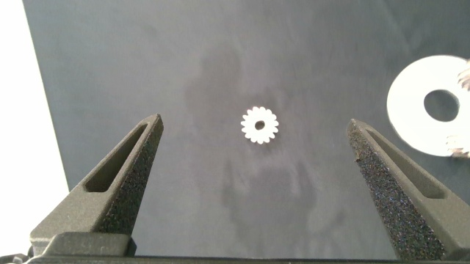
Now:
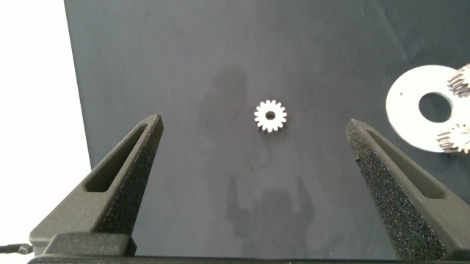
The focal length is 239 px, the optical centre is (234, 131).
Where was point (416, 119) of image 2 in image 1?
[421, 119]
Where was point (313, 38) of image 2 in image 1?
[303, 30]
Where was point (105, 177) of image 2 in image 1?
on the gripper
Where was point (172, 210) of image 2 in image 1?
[158, 233]
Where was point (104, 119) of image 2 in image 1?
[76, 135]
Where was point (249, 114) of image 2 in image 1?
[236, 122]
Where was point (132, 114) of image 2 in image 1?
[106, 128]
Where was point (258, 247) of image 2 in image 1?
out of view
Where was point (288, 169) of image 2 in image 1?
[282, 181]
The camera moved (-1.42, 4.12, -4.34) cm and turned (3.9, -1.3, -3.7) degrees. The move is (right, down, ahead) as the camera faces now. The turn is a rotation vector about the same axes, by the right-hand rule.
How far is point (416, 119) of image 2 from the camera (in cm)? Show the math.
Match in image 1: (421, 119)
Lens distortion: small
Without the rotation = (421, 119) rotated by (-3.9, 1.3, 3.7) degrees = (430, 148)
Shift in y = 148 - 119 = 29 px
Pixels from centre = 148 - 131 = 17 px
Depth = (focal length · move down - pixels from centre · move ahead) / shift = (239 · 4.12 - 17 · (-4.34)) / 29 = (984.68 - (-73.78)) / 29 = 1058.46 / 29 = 36.5 cm
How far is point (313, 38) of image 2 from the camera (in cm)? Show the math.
Match in image 1: (303, 30)
Lens distortion: small
Without the rotation = (303, 30) rotated by (-3.9, 1.3, 3.7) degrees = (313, 53)
Shift in y = 53 - 38 = 15 px
Pixels from centre = 53 - 131 = -78 px
Depth = (focal length · move down - pixels from centre · move ahead) / shift = (239 · 4.12 - (-78) · (-4.34)) / 15 = (984.68 - 338.52) / 15 = 646.16 / 15 = 43.1 cm
